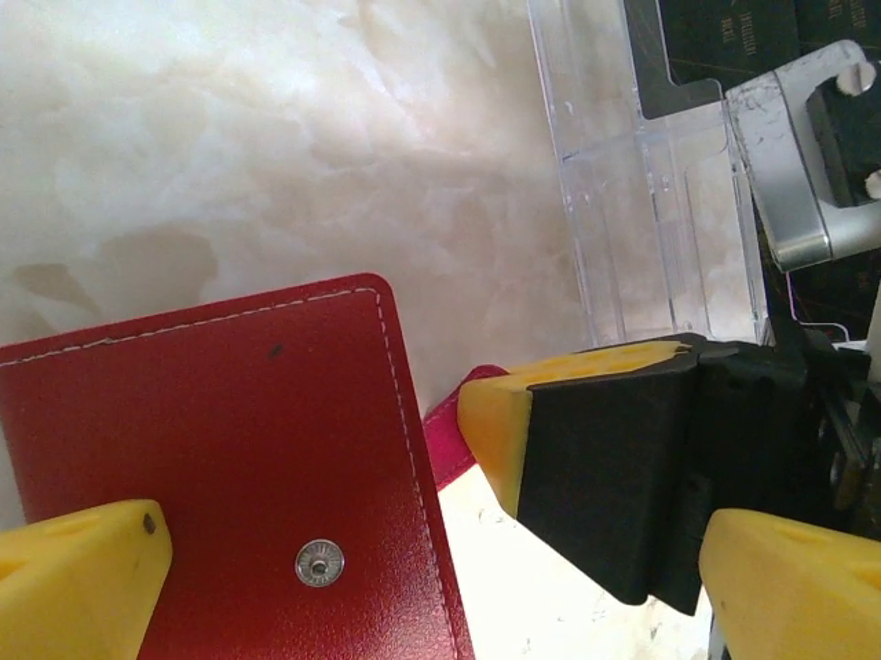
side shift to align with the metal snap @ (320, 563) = left 23 millimeters
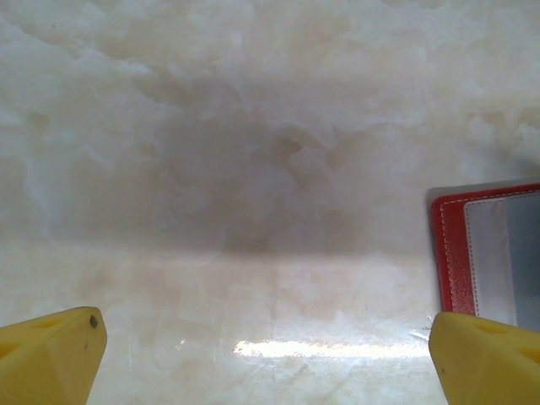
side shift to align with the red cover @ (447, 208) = right 85 millimeters
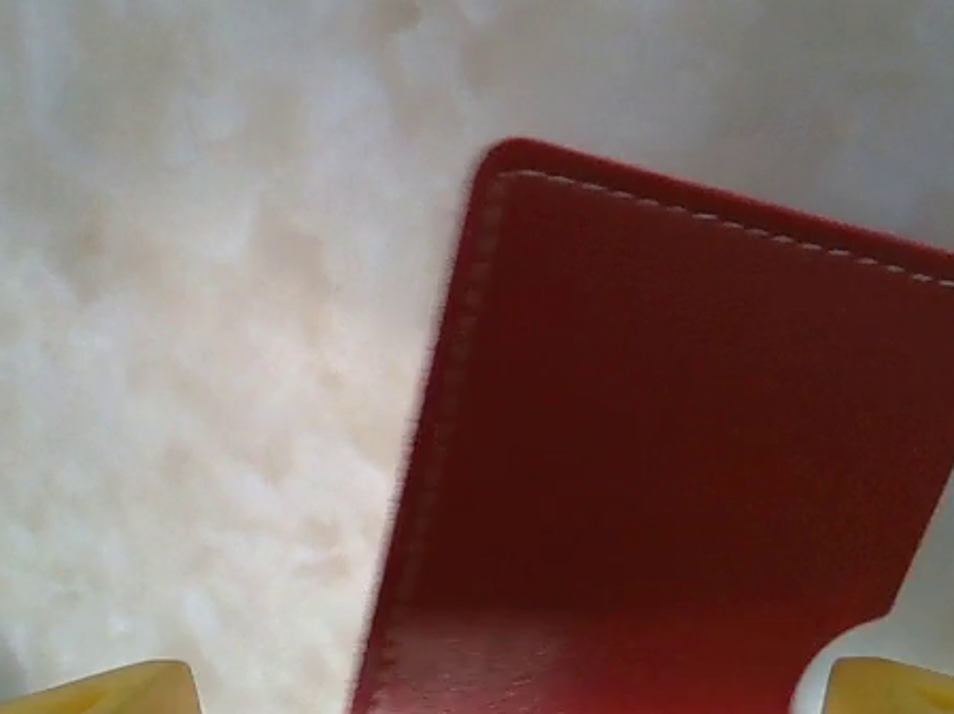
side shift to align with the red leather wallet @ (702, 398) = right 20 millimeters
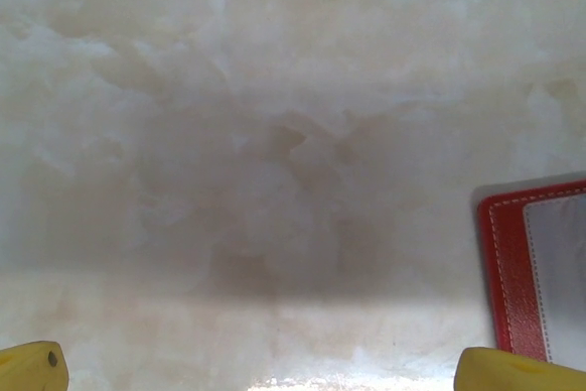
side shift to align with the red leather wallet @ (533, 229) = right 97 millimeters
